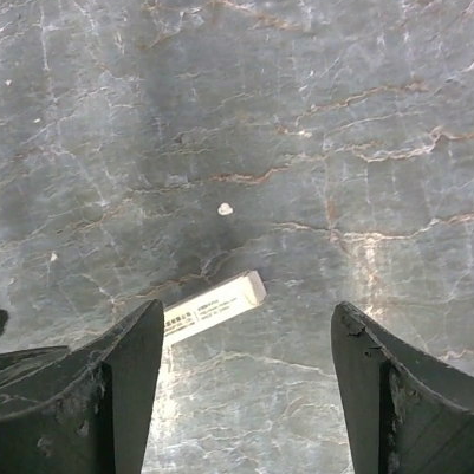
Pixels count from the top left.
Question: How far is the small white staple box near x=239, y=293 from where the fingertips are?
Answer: 0.062m

